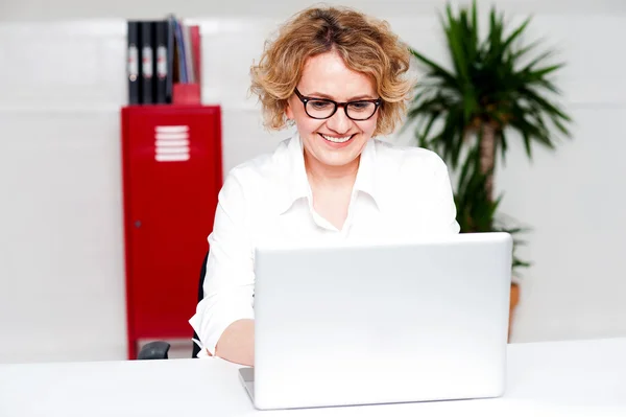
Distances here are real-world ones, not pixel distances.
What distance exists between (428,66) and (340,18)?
206 cm

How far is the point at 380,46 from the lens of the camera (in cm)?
211

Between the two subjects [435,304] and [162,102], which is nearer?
[435,304]

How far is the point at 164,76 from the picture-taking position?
12.7 feet

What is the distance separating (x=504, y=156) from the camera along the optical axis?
166 inches

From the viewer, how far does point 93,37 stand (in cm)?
405

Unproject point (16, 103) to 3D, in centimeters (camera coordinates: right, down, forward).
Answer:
(-136, -48, 407)

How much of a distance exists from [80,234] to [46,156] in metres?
0.40

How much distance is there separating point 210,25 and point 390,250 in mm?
2898

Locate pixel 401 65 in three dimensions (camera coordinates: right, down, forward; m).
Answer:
(0.22, -0.36, 2.21)

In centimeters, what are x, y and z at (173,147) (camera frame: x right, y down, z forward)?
(-61, -26, 387)

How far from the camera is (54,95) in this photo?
4078 mm

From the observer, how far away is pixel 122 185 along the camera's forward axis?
13.5 feet

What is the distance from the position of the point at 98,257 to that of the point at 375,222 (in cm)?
233

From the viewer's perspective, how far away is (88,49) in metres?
4.05

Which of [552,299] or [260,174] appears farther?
[552,299]

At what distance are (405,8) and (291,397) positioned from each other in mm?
3091

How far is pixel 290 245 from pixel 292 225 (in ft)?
2.58

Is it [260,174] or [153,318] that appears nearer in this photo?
[260,174]

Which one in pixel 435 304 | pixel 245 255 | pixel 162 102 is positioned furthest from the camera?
pixel 162 102

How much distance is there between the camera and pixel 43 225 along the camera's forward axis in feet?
13.6

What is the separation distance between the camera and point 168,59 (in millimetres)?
3859

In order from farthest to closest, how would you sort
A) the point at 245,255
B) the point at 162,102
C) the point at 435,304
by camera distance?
1. the point at 162,102
2. the point at 245,255
3. the point at 435,304
